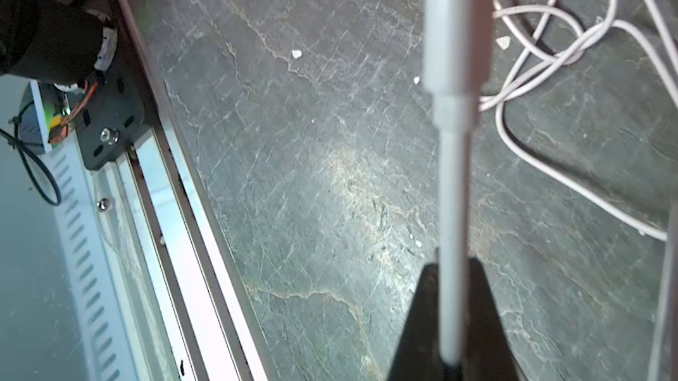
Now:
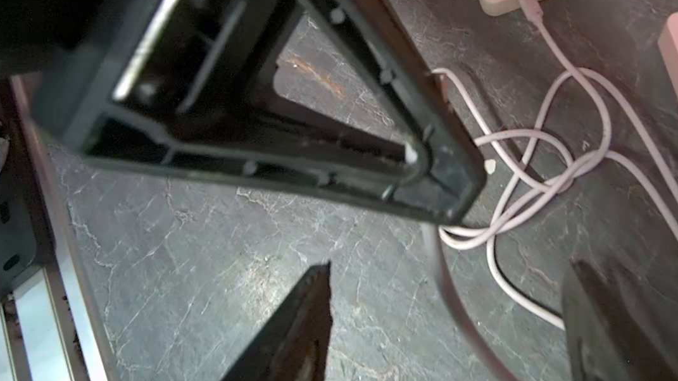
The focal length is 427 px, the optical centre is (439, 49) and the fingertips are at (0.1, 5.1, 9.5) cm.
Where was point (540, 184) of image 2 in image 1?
[551, 56]
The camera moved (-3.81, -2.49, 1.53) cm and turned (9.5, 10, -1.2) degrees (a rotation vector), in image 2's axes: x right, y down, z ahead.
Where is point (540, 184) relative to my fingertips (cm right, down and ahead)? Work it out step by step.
Same point in image 1: (551, 56)
Lens distortion: small
Corrected for the turn = (551, 56) rotated by (-9.5, -10, 1.2) degrees = (474, 128)
Disparity in x = 474 - 540 = -66 px
Pixels from centre = 474 - 439 = 35 px
Depth = (focal length × move right - pixels from centre × move ahead) / disparity = (427 × (-3.81) - 35 × 1.53) / (-66) = (-1626.87 - 53.55) / (-66) = -1680.42 / (-66) = 25.5 cm
Right of the camera ≈ 6.1 cm
Down from the camera ≈ 7.5 cm
From the fingertips = (right, down, depth) - fingertips = (6.1, 7.5, 25.5) - (0.1, 5.1, 9.5) = (6.0, 2.4, 16.0) cm
If I closed now, would that point be between the fingertips? no
